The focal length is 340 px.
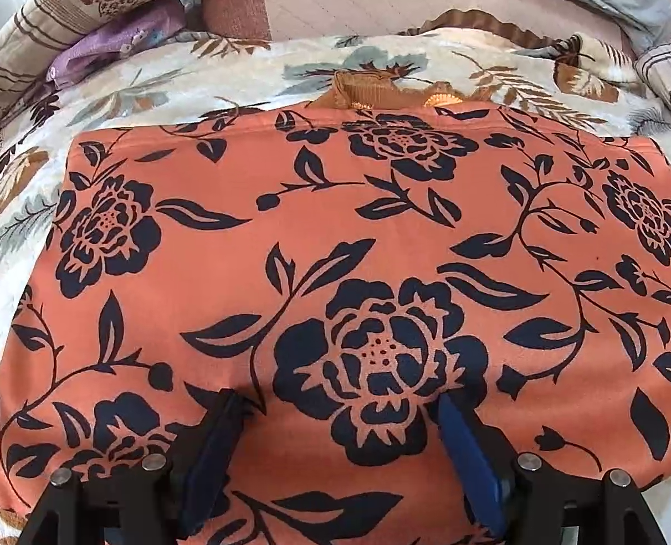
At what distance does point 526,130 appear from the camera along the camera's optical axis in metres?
0.184

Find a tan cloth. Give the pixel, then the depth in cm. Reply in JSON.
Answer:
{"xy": [370, 91], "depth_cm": 21.4}

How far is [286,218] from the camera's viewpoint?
141 millimetres

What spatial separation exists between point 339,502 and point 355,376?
4.2 centimetres

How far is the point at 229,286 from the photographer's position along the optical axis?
124 millimetres

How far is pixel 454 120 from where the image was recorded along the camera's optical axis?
19.1 centimetres

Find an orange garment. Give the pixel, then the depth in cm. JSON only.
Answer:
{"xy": [370, 257], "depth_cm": 12.8}

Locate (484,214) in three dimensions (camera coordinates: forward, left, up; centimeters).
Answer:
(14.1, -6.6, 2.7)

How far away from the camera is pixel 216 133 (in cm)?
18.4

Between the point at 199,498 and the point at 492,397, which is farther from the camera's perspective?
the point at 492,397

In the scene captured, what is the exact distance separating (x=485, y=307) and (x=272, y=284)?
0.257 ft

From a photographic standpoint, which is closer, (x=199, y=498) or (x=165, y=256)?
(x=199, y=498)

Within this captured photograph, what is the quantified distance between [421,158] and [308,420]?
133 mm

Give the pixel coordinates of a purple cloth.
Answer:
(116, 41)

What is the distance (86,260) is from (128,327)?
0.163 ft

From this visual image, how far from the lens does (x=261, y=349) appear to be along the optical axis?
111 millimetres

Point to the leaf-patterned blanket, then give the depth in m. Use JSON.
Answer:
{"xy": [226, 80], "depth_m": 0.294}

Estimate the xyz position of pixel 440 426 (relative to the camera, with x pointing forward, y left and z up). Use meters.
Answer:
(0.098, -0.034, -0.049)

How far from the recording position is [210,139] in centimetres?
17.8

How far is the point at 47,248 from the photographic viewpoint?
0.143 metres

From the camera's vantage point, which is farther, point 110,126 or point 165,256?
point 110,126
